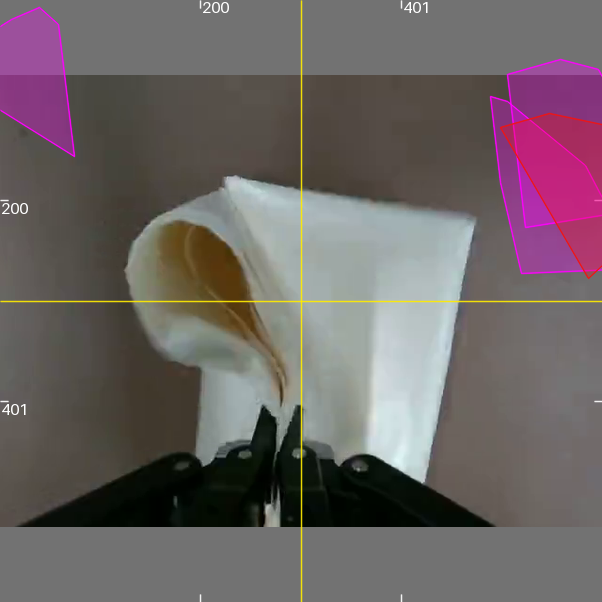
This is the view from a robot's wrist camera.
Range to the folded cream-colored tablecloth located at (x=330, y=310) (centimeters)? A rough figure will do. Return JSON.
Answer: {"answer_cm": 26}
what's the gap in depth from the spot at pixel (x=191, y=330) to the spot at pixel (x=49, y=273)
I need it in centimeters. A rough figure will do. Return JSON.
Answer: {"answer_cm": 7}
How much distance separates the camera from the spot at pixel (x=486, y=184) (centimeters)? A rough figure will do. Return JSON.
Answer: {"answer_cm": 29}
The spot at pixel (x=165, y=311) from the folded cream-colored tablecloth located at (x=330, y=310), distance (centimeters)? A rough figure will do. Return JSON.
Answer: {"answer_cm": 11}
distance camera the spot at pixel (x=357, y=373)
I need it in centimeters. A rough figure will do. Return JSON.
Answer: {"answer_cm": 27}
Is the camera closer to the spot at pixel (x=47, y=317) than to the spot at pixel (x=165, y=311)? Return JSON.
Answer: {"answer": false}
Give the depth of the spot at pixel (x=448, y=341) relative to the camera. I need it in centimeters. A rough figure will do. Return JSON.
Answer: {"answer_cm": 30}
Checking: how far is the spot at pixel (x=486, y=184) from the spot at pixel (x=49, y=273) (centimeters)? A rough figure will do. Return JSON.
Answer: {"answer_cm": 35}
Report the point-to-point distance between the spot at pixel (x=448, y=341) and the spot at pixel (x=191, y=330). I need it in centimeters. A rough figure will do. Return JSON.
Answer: {"answer_cm": 21}
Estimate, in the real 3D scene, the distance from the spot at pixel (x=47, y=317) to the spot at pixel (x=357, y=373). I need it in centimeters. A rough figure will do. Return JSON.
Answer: {"answer_cm": 25}
